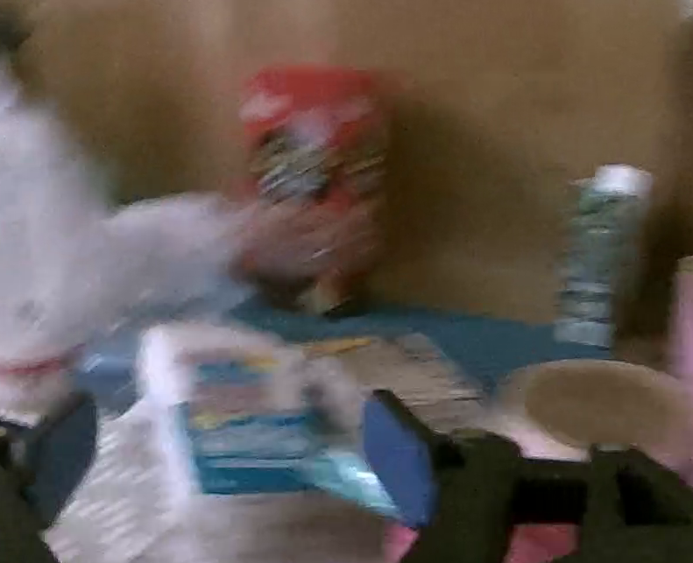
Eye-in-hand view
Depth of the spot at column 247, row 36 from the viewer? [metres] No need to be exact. 0.57 metres
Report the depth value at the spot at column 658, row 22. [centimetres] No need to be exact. 43 centimetres
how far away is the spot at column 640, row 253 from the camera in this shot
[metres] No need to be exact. 0.48 metres
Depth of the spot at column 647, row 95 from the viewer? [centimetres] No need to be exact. 45 centimetres
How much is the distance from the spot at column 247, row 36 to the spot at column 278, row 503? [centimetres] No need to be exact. 45 centimetres
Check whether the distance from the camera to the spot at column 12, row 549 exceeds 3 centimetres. Yep
